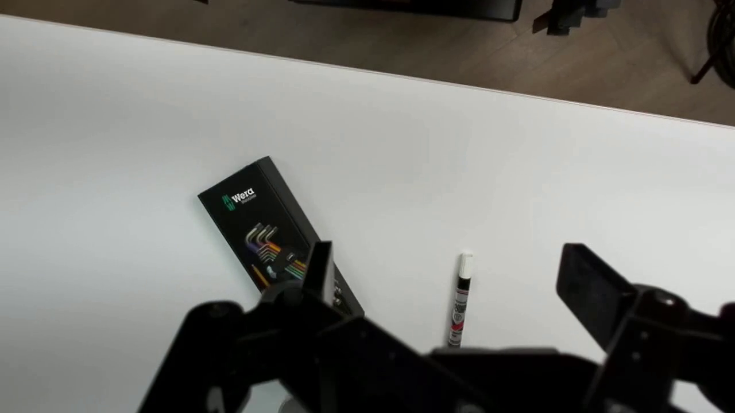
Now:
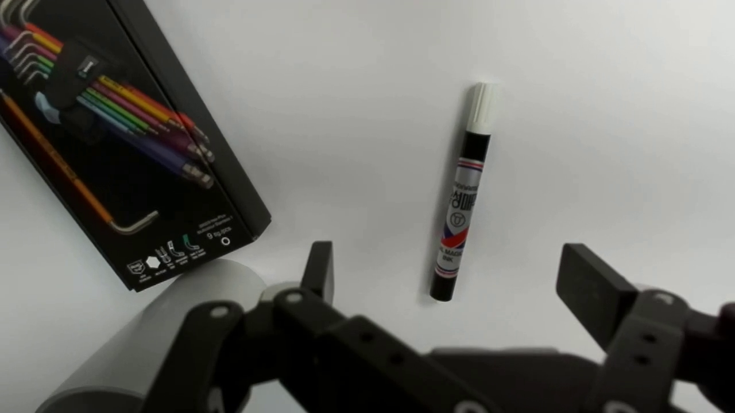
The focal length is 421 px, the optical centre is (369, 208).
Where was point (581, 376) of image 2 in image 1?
on the gripper
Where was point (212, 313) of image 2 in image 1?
on the gripper
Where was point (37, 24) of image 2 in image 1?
[271, 241]
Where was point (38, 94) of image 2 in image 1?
[268, 266]
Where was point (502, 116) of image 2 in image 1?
[476, 269]
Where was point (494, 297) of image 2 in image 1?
hidden
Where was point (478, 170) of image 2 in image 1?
[465, 294]
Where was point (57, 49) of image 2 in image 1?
[278, 250]
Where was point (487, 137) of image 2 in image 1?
[469, 279]
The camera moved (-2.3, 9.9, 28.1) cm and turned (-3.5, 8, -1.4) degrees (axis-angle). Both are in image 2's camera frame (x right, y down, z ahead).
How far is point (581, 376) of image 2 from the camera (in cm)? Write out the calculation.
In image 1: it moves with the camera, so can't triangulate
Depth by eye ≈ 8.9 cm
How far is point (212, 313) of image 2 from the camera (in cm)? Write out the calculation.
In image 1: it moves with the camera, so can't triangulate
Depth by eye ≈ 10.6 cm
